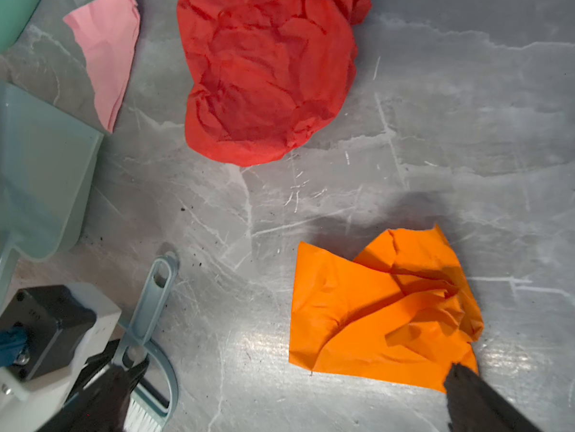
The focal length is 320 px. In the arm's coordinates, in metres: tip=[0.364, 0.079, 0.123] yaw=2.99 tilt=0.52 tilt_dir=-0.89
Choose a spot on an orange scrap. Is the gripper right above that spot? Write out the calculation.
Orange scrap: pixel (381, 313)
Where the gripper would land: (347, 274)
Error right in the image ≈ 0.018 m
Error up in the image ≈ -0.018 m
Image right, in the arm's axes = (cos(yaw), sin(yaw)) = (cos(2.99), sin(2.99)) = (-0.989, 0.151)
Image up, in the arm's axes = (-sin(yaw), cos(yaw)) = (-0.151, -0.989)
Move = error right × image right + error up × image up = 0.018 × (-0.989, 0.151) + (-0.018) × (-0.151, -0.989) = (-0.015, 0.021) m
Target = tip + move = (0.364, 0.079) + (-0.015, 0.021) = (0.349, 0.100) m
Length of the move = √((-0.015)² + 0.021²) = 0.026 m
Lined up (within 0.02 m)? 0.026 ≥ 0.02, so no
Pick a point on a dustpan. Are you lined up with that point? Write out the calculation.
Dustpan: pixel (36, 169)
Where the gripper would land: (347, 274)
Error right in the image ≈ -0.283 m
Error up in the image ≈ 0.049 m
Image right, in the arm's axes = (cos(yaw), sin(yaw)) = (cos(2.99), sin(2.99)) = (-0.989, 0.151)
Image up, in the arm's axes = (-sin(yaw), cos(yaw)) = (-0.151, -0.989)
Move = error right × image right + error up × image up = -0.283 × (-0.989, 0.151) + 0.049 × (-0.151, -0.989) = (0.272, -0.091) m
Target = tip + move = (0.364, 0.079) + (0.272, -0.091) = (0.636, -0.012) m
Length of the move = √(0.272² + (-0.091)²) = 0.287 m
Lined up (within 0.02 m)? 0.287 ≥ 0.02, so no
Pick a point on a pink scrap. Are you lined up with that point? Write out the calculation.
Pink scrap: pixel (108, 48)
Where the gripper would land: (347, 274)
Error right in the image ≈ -0.183 m
Error up in the image ≈ 0.134 m
Image right, in the arm's axes = (cos(yaw), sin(yaw)) = (cos(2.99), sin(2.99)) = (-0.989, 0.151)
Image up, in the arm's axes = (-sin(yaw), cos(yaw)) = (-0.151, -0.989)
Move = error right × image right + error up × image up = -0.183 × (-0.989, 0.151) + 0.134 × (-0.151, -0.989) = (0.161, -0.160) m
Target = tip + move = (0.364, 0.079) + (0.161, -0.160) = (0.525, -0.081) m
Length of the move = √(0.161² + (-0.160)²) = 0.227 m
Lined up (within 0.02 m)? 0.227 ≥ 0.02, so no
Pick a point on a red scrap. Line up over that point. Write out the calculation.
Red scrap: pixel (265, 53)
Where the gripper would land: (347, 274)
Error right in the image ≈ -0.045 m
Error up in the image ≈ 0.112 m
Image right, in the arm's axes = (cos(yaw), sin(yaw)) = (cos(2.99), sin(2.99)) = (-0.989, 0.151)
Image up, in the arm's axes = (-sin(yaw), cos(yaw)) = (-0.151, -0.989)
Move = error right × image right + error up × image up = -0.045 × (-0.989, 0.151) + 0.112 × (-0.151, -0.989) = (0.028, -0.118) m
Target = tip + move = (0.364, 0.079) + (0.028, -0.118) = (0.392, -0.039) m
Length of the move = √(0.028² + (-0.118)²) = 0.121 m
Already lined up (within 0.02 m)? 0.121 ≥ 0.02, so no
